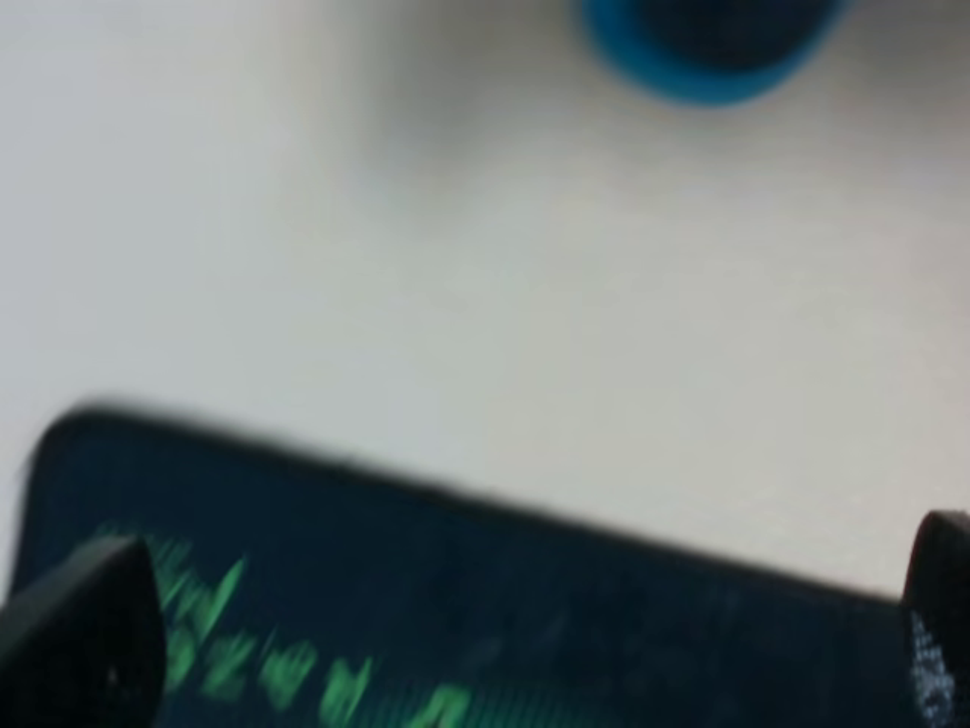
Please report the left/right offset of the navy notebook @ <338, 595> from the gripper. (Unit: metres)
left by 0.042 metres
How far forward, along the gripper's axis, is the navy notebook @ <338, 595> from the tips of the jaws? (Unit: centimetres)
about 9.2 centimetres
